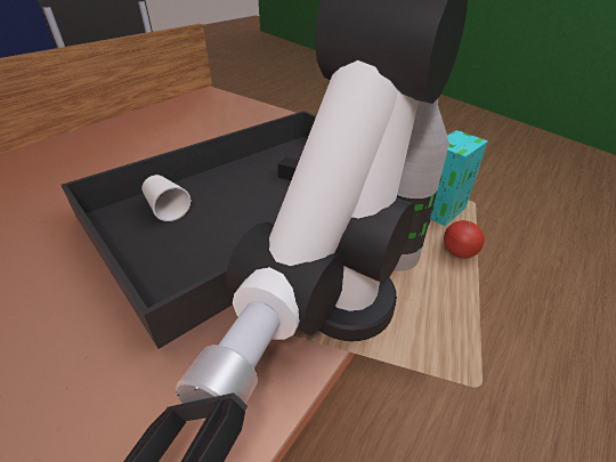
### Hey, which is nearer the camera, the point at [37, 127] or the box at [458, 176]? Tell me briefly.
The box at [458, 176], I think.

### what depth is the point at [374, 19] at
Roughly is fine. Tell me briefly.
The point at [374, 19] sits about 322 mm away.

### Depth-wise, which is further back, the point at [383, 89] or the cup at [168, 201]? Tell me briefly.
That's the cup at [168, 201].

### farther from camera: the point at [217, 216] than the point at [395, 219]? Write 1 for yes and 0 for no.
1

